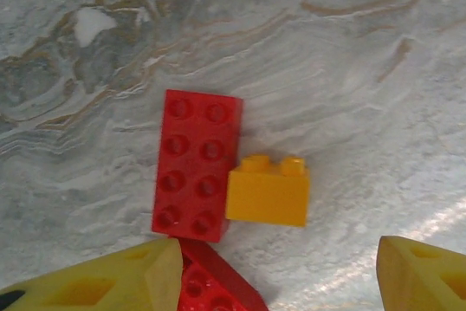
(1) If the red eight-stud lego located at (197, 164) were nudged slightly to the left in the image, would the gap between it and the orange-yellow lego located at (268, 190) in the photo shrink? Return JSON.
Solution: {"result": "no"}
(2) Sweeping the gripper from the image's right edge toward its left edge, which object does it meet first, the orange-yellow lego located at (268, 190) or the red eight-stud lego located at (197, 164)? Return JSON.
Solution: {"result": "the orange-yellow lego"}
